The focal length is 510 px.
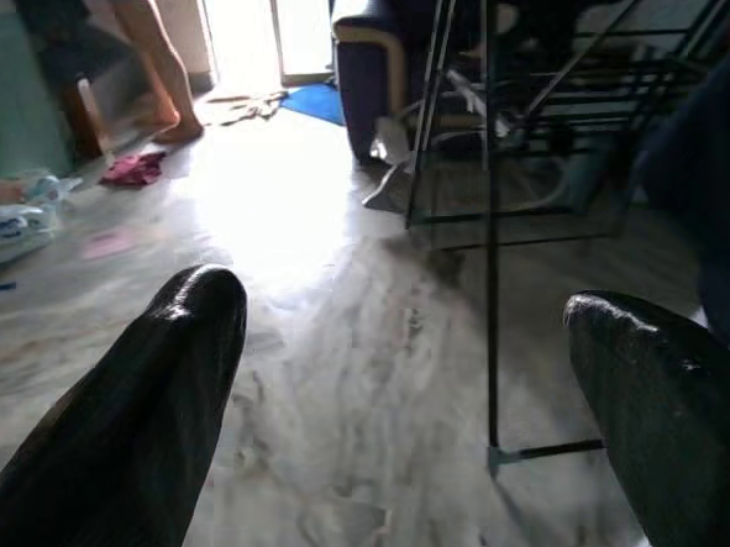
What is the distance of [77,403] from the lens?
0.201ft

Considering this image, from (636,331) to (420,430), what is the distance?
89.5cm

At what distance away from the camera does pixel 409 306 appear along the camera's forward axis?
1.185m

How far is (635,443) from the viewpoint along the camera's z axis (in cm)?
7.7

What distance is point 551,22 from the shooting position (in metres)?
0.930

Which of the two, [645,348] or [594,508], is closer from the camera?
[645,348]

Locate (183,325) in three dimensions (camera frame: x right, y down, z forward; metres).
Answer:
(-0.027, 0.008, 0.075)

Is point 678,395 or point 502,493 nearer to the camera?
point 678,395

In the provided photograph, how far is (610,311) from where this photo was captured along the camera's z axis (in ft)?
0.292

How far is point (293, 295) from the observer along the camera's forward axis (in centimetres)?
123.0

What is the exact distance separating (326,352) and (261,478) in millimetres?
301

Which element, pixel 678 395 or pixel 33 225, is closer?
pixel 678 395

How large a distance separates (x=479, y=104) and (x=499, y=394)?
55.0cm

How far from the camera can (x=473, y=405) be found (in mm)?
962

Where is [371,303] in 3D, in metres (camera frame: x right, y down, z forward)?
(0.014, 0.071, 1.197)

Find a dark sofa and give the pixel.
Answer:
(373, 59)

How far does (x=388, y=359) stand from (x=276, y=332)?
0.267m

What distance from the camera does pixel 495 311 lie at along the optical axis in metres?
0.767
